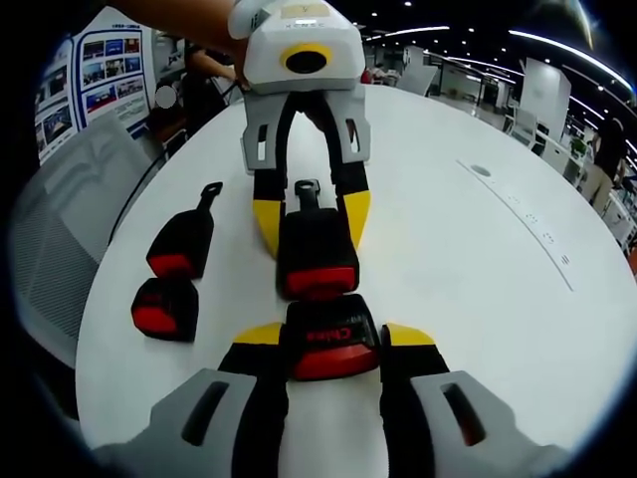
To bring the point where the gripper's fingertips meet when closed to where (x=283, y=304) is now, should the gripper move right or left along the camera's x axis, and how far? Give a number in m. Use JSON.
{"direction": "left", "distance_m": 0.033}

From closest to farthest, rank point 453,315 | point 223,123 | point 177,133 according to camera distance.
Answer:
point 453,315, point 223,123, point 177,133

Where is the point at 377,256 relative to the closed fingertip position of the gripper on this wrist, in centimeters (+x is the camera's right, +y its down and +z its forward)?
(3.9, -4.5, 4.3)

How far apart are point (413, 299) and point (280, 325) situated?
9.6 cm

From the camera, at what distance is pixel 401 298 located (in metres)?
0.140

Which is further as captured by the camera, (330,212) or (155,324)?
(330,212)

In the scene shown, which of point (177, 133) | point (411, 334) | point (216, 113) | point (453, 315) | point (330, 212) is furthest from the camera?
point (177, 133)

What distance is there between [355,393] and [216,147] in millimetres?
473

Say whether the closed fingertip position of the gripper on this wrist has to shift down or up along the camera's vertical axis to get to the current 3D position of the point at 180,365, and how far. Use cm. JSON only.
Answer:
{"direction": "down", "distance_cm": 2.8}

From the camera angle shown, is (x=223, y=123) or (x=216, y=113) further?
(x=216, y=113)

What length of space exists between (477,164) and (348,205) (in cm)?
31.9

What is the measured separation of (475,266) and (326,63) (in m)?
0.198

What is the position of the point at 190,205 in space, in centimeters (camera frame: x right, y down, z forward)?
(-17.2, -3.9, 23.0)

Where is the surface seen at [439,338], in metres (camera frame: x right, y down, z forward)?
(0.078, 0.069, 0.116)

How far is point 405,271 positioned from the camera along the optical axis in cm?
15.7

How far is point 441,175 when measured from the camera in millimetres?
268

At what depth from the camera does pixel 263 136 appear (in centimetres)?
13.7

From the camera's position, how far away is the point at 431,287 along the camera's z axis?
0.145m

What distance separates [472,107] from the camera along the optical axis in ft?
11.838

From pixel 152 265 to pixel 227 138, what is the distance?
0.394 meters

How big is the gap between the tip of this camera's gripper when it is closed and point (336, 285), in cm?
3.1

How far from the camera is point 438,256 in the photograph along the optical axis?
0.545 feet

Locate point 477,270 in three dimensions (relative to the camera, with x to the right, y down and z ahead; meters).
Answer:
(0.137, 0.031, 0.153)

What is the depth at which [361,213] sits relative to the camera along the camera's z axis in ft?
0.523

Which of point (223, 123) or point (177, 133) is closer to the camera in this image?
point (223, 123)

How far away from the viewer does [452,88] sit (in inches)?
148.45

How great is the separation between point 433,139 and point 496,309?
0.373 metres
